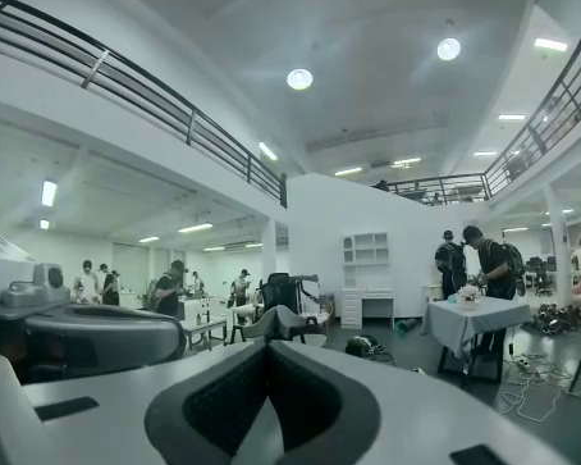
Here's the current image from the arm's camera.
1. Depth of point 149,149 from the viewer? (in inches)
Somewhere near 72.8 inches.
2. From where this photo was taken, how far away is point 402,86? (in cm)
The depth is 462.0 centimeters.
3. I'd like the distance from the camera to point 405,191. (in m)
Point 405,191 sits about 6.108 meters away.
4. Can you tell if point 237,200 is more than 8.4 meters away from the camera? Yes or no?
No
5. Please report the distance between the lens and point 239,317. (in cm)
Close to 359.1 centimeters.
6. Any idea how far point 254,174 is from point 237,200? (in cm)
That's roughly 136.5 centimeters.
